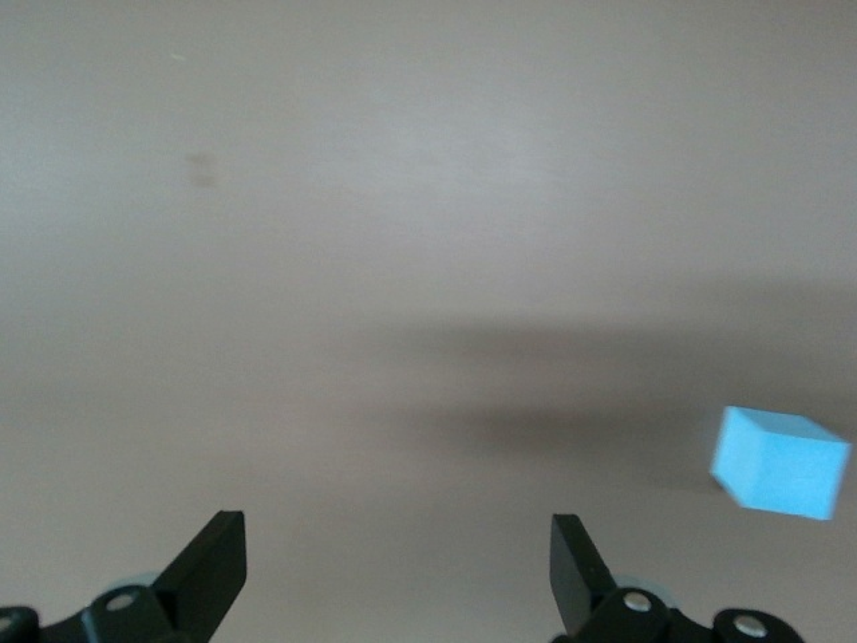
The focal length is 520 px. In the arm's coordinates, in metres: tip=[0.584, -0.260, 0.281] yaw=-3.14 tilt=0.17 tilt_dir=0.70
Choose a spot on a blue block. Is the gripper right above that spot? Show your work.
Blue block: at (778, 462)
Where the gripper would land: (464, 332)
Error right in the image ≈ 0.237 m
Error up in the image ≈ -0.086 m
Image right, in the arm's axes = (cos(yaw), sin(yaw)) = (cos(-3.14), sin(-3.14)) = (-1.000, -0.002)
Image up, in the arm's axes = (-sin(yaw), cos(yaw)) = (0.002, -1.000)
Move = error right × image right + error up × image up = 0.237 × (-1.000, -0.002) + (-0.086) × (0.002, -1.000) = (-0.237, 0.086) m
Goal = tip + move = (0.584, -0.260) + (-0.237, 0.086) = (0.347, -0.174) m
Distance to move = √((-0.237)² + 0.086²) = 0.252 m
Lined up (within 0.02 m)? 0.252 ≥ 0.02, so no
